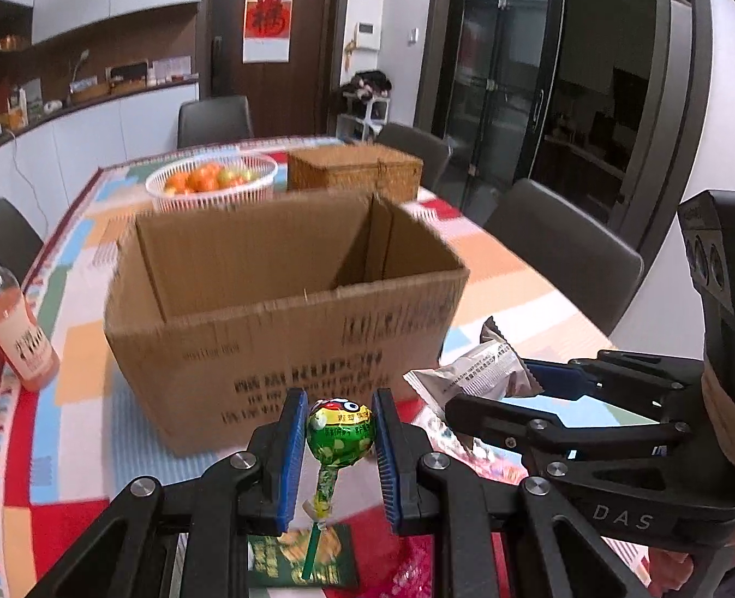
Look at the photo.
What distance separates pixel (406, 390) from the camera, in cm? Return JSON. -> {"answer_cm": 29.1}
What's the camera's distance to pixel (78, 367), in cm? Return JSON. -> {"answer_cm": 26.8}
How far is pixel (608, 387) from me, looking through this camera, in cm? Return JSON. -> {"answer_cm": 13.8}
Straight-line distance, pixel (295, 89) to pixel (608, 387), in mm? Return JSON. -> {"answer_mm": 2611}
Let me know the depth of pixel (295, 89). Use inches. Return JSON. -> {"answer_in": 82.7}
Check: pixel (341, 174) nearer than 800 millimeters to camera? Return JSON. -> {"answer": true}
